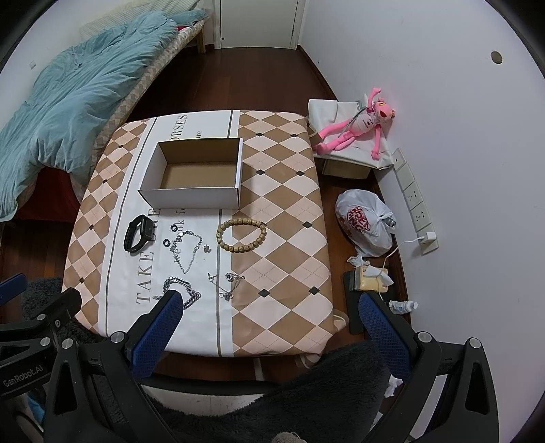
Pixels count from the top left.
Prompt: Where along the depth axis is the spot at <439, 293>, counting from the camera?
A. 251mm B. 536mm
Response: B

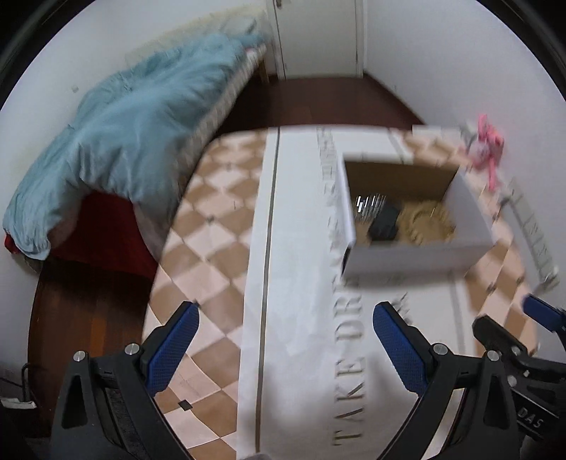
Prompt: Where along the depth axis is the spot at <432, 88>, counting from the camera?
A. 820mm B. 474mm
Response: A

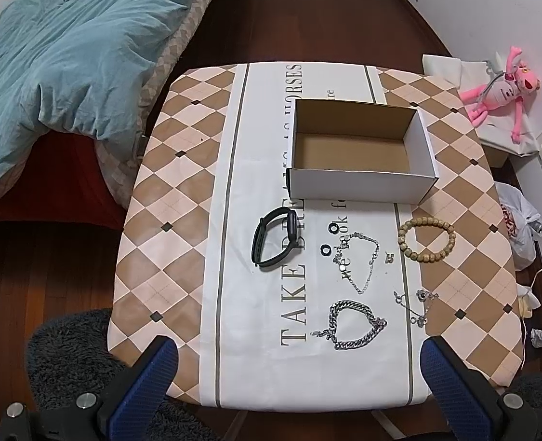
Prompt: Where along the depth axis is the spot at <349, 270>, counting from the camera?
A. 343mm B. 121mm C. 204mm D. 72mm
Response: A

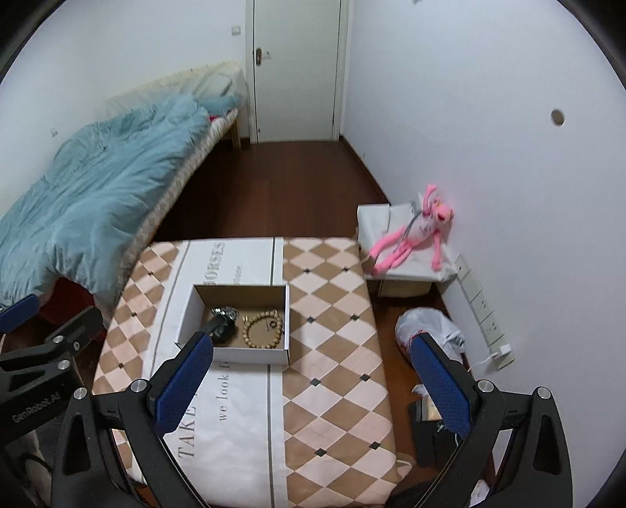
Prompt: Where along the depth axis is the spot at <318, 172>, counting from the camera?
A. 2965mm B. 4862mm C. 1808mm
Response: C

